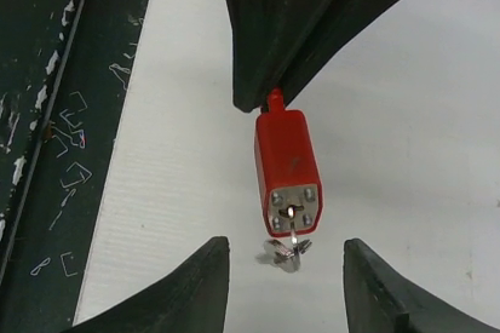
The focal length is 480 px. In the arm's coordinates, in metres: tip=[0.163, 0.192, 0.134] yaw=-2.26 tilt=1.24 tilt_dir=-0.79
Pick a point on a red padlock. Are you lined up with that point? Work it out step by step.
Red padlock: at (287, 171)
Spot straight below the gripper: (285, 251)
Error right in the image ≈ -0.004 m
Error up in the image ≈ 0.022 m
Image right, in the arm's axes = (cos(yaw), sin(yaw)) = (cos(-2.26), sin(-2.26)) = (-0.636, -0.772)
Image up, in the arm's axes = (-sin(yaw), cos(yaw)) = (0.772, -0.636)
Move = error right × image right + error up × image up = -0.004 × (-0.636, -0.772) + 0.022 × (0.772, -0.636) = (0.020, -0.011) m
New position = tip + move = (0.163, 0.192) + (0.020, -0.011) = (0.183, 0.181) m
Length of the move = √(0.020² + (-0.011)²) = 0.023 m
Lined up (within 0.02 m)? 0.023 ≥ 0.02, so no
